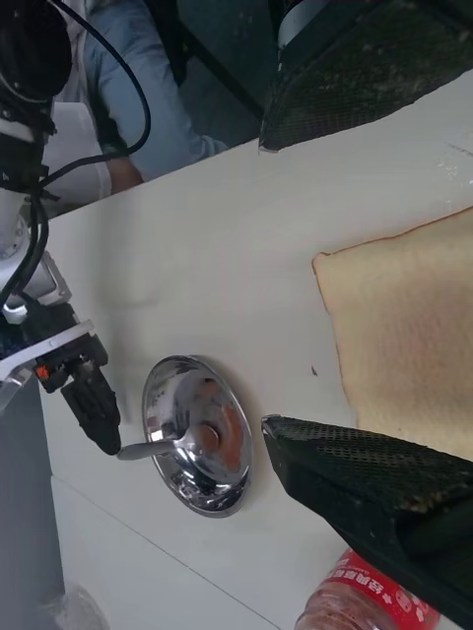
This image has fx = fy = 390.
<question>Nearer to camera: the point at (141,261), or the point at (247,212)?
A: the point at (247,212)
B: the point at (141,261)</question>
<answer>A</answer>
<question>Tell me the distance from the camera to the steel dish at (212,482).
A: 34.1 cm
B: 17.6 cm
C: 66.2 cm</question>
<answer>A</answer>
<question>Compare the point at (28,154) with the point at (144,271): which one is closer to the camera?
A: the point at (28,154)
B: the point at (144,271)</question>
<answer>A</answer>
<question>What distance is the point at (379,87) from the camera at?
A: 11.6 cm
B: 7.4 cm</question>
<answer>B</answer>
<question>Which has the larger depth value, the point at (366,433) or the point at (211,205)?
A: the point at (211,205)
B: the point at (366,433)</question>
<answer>A</answer>
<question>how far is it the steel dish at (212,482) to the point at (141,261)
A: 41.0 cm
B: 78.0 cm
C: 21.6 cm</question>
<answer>C</answer>
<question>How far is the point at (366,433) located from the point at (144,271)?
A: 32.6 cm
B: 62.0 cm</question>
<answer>A</answer>
